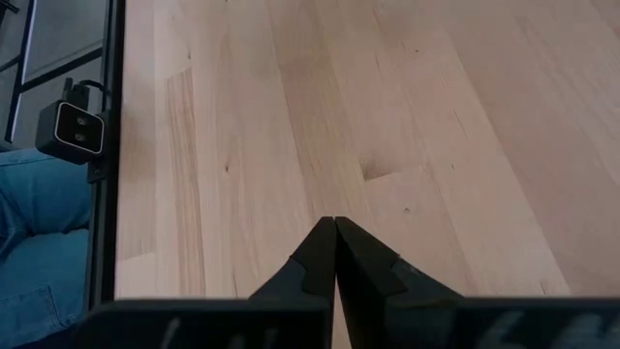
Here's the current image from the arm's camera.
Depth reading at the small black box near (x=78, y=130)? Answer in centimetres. Maybe 29.5 centimeters.
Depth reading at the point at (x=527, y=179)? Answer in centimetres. Maybe 20.0 centimeters.
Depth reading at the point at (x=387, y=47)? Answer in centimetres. Maybe 26.2 centimeters.
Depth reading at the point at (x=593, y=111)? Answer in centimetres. Maybe 20.0 centimeters.
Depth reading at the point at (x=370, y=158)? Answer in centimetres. Maybe 23.6 centimeters.
